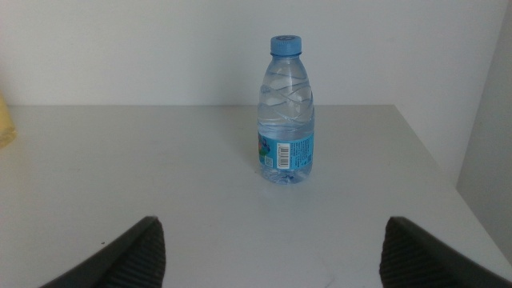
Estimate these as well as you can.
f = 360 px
teleop here, will the cap fit between the pads at 50 mm open? Return JSON.
=> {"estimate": true}
What's the overall length of the bottle near (285, 106), in millimeters? Return JSON.
=> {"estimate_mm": 160}
To grasp the bottle near (285, 106), what opening width is needed, in millimeters? Return JSON.
=> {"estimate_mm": 59}
